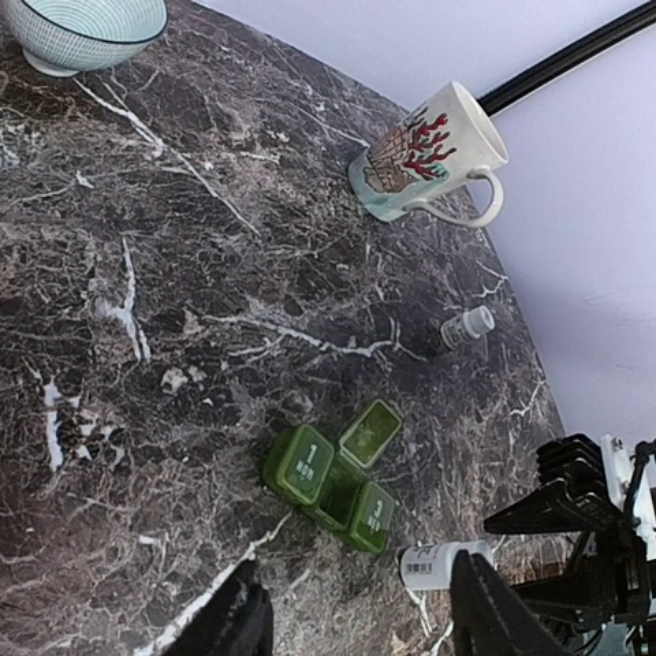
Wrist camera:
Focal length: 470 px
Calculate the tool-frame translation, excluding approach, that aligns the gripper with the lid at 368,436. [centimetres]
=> The alignment correction needed for the lid at 368,436 in the gripper frame is 1 cm to the right and 9 cm down.
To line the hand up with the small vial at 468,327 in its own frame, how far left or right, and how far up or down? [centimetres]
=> Go 11 cm to the right and 9 cm down.
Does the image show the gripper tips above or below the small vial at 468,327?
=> In the image, the gripper tips are below the small vial at 468,327.
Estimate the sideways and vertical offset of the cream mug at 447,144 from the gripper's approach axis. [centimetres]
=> The sideways and vertical offset from the gripper's axis to the cream mug at 447,144 is 8 cm to the right and 8 cm up.
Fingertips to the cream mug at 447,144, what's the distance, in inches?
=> That's about 14 in.
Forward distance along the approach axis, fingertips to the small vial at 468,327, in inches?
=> 14 in more.
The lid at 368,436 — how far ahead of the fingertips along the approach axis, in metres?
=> 0.17 m along the approach axis.
